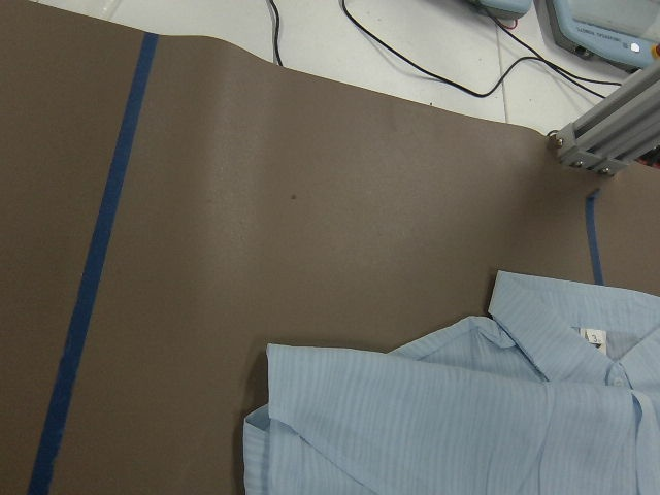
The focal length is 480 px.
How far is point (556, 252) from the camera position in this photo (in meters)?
0.413

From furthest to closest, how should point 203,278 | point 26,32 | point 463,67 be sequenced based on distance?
1. point 463,67
2. point 26,32
3. point 203,278

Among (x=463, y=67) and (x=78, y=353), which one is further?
(x=463, y=67)

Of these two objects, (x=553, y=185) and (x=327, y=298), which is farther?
(x=553, y=185)

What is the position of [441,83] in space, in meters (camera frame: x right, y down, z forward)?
(0.139, -0.209, 0.598)

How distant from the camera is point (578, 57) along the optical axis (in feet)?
2.302

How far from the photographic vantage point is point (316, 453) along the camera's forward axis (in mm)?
295

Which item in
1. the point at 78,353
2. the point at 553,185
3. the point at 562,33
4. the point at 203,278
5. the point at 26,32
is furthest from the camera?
the point at 562,33

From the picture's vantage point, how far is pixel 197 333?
0.977 feet

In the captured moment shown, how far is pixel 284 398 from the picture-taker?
294 millimetres

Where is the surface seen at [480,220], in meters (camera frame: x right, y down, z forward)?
(0.125, -0.025, 0.400)

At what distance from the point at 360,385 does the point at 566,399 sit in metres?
0.161

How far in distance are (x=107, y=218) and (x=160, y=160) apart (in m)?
0.054

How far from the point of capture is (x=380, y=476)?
302 millimetres

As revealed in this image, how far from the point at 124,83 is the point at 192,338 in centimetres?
19.0

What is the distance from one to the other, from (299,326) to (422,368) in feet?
0.298

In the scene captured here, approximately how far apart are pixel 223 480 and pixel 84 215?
18.2cm

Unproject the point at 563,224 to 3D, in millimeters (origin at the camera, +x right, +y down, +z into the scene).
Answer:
(208, -23, 428)

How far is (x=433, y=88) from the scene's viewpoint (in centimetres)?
59.1

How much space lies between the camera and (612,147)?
1.387 ft

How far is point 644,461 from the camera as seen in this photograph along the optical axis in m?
0.362

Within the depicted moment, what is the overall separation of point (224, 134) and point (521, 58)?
0.496 meters

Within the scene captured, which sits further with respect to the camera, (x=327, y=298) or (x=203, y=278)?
(x=327, y=298)
